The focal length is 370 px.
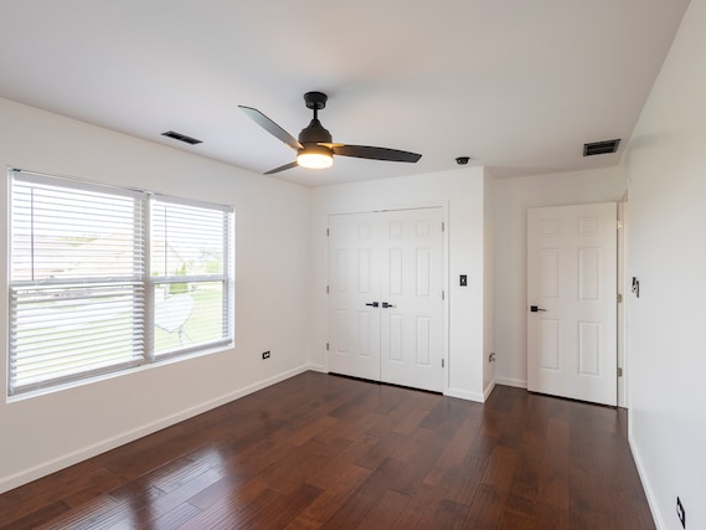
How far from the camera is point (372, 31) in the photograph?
65.5 inches

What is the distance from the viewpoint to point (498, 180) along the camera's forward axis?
171 inches

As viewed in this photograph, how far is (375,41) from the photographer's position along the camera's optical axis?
1.73m

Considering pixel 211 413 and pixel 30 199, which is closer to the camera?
pixel 30 199

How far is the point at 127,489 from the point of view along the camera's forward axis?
7.95 feet

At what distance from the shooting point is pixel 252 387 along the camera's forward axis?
13.7 ft

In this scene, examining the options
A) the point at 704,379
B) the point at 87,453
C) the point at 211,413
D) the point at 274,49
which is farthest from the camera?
the point at 211,413

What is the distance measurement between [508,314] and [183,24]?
4080 mm

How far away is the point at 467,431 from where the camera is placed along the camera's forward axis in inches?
124

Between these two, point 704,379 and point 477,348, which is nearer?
point 704,379

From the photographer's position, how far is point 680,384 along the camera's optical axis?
155 cm

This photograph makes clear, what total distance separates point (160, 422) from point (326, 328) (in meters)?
2.20

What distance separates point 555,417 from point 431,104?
305 cm

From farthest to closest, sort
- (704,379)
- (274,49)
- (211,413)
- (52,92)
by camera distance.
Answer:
(211,413) → (52,92) → (274,49) → (704,379)

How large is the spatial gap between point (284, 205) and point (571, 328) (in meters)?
3.61

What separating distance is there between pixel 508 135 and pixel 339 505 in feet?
9.54

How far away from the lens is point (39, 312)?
103 inches

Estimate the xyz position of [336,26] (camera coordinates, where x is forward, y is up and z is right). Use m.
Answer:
(1.64, 1.06, -0.07)

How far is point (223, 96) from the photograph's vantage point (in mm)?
2326

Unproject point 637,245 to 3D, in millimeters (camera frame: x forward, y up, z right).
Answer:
(2498, 139, 1993)

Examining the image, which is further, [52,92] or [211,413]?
[211,413]

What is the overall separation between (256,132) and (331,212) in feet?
6.68

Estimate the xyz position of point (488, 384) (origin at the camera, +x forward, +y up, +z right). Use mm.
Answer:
(4071, -1339, 1526)
